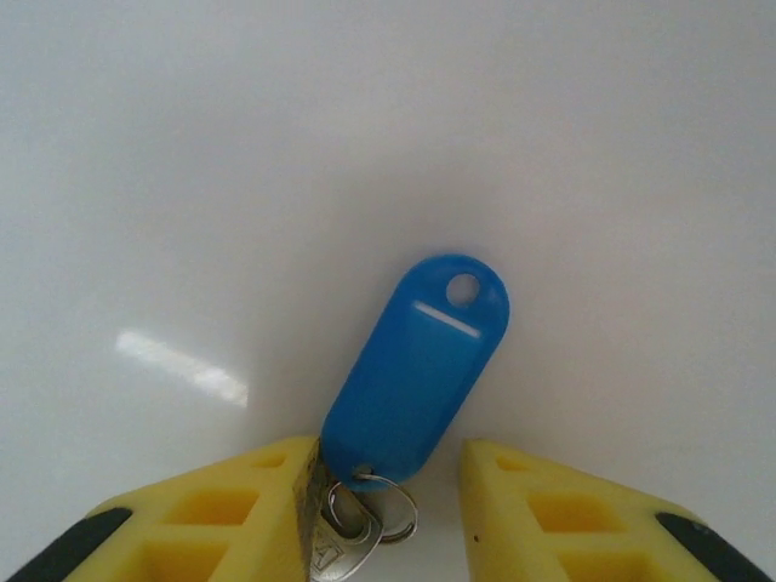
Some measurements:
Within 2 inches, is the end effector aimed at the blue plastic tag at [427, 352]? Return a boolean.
True

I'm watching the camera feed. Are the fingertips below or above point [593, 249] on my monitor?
In the image, the fingertips are below point [593, 249].

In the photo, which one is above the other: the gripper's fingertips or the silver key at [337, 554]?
In the photo, the gripper's fingertips are above the silver key at [337, 554].

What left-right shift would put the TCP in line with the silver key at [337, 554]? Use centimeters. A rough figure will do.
I'd say 1 centimeter left.

